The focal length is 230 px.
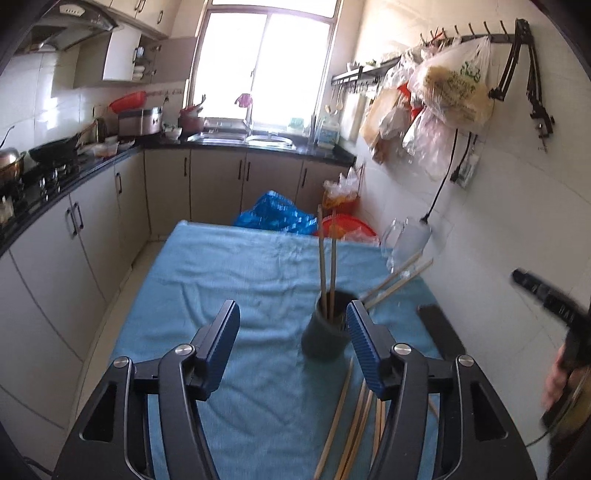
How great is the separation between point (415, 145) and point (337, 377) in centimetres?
72.5

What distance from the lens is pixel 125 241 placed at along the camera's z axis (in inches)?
44.98

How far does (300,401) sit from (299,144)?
1673mm

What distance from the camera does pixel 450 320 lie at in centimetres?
58.2

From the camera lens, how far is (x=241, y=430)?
0.220 metres

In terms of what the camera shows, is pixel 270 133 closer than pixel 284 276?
No

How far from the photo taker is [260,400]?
264 mm

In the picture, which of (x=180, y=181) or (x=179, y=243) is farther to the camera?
(x=180, y=181)

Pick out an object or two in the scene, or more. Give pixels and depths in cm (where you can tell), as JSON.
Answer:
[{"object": "black phone", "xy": [440, 329], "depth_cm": 42.3}, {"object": "blue cloth", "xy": [236, 281], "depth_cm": 45.5}, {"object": "dark grey cup", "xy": [325, 338], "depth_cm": 30.2}, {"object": "glass mug", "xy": [406, 247]}]

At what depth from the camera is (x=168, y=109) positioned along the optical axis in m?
1.463

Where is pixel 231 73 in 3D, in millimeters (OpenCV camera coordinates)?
(-537, -1481, 1480)

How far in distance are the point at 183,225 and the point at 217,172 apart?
912mm

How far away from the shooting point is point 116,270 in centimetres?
105.7

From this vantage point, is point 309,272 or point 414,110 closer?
point 309,272

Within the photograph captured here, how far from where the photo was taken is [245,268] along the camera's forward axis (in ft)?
1.620

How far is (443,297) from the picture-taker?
635mm

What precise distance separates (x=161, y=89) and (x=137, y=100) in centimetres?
26.9

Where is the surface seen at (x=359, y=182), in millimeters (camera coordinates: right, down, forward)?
(407, -396, 1327)
